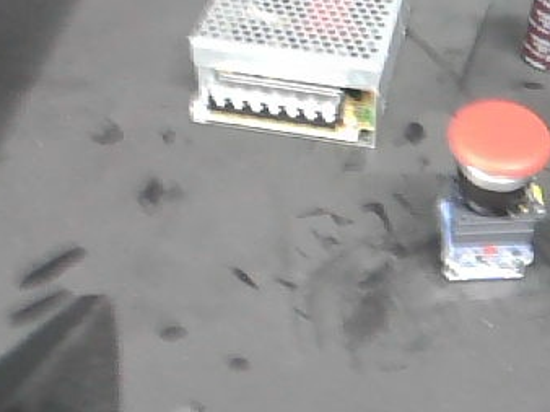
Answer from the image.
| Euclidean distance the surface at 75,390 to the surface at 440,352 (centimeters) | 24.0 |
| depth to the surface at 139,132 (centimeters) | 41.7 |
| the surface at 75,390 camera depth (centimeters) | 10.4 |
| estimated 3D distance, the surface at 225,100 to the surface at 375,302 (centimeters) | 13.3 |
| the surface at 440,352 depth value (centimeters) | 32.3 |
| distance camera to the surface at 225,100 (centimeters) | 40.6 |
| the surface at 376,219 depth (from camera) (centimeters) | 37.0 |
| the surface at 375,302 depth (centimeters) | 34.1 |
